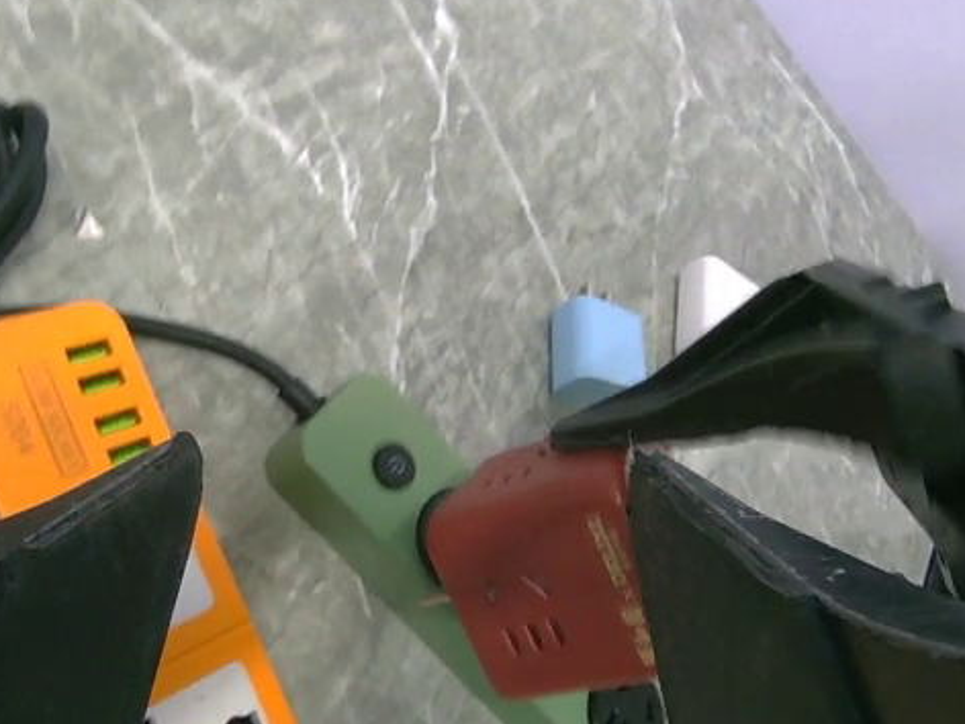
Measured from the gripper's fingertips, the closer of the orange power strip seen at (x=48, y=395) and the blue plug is the orange power strip.
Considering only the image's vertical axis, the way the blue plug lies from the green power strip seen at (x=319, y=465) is up.
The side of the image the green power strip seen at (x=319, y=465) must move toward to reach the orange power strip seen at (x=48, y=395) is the left.
